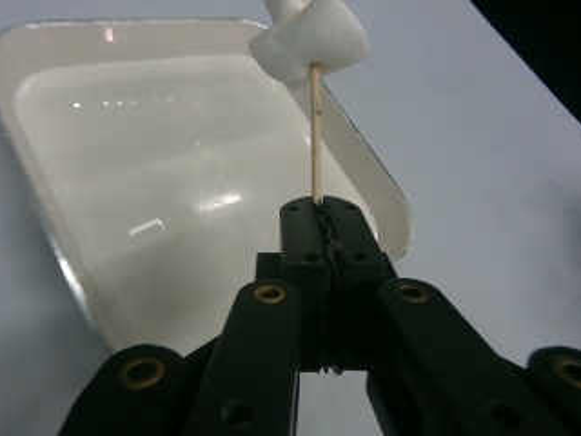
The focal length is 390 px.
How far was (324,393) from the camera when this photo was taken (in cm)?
15.2

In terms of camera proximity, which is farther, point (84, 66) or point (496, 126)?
point (496, 126)

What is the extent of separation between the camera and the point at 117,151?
15.9cm

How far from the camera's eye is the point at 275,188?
0.19 meters

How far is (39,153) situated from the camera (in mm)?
144

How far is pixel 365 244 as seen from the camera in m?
0.09

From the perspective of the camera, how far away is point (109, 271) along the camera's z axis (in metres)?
0.14

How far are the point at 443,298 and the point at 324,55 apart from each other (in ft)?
0.36

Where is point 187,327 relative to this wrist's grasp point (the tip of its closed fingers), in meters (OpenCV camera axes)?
(-0.044, 0.033, 0.027)

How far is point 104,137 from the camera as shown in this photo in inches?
6.27

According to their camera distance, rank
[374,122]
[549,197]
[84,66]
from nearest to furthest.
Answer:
[84,66], [374,122], [549,197]

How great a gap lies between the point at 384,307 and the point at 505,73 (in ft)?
1.34

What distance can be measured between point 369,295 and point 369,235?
0.057ft

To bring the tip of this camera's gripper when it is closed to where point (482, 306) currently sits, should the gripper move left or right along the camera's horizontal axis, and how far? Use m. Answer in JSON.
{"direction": "right", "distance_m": 0.097}

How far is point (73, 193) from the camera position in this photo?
143 millimetres

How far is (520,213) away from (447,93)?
10.9 cm

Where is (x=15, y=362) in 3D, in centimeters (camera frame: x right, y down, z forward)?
(-8.2, 4.3, 11.3)

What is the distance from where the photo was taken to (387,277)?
0.08 meters

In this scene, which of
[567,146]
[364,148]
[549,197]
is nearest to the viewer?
[364,148]

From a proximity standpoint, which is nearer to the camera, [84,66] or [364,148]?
[84,66]

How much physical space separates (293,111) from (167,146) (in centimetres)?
7.8

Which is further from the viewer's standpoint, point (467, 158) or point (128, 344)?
point (467, 158)

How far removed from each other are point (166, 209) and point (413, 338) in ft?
0.39

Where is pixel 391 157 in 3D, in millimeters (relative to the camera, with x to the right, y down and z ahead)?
(62, -37, 243)

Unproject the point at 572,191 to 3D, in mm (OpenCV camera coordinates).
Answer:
(236, -22, 334)

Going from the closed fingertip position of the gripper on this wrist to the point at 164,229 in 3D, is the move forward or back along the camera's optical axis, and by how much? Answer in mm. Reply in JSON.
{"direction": "forward", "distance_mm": 40}

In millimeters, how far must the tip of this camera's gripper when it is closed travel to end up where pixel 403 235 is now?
91
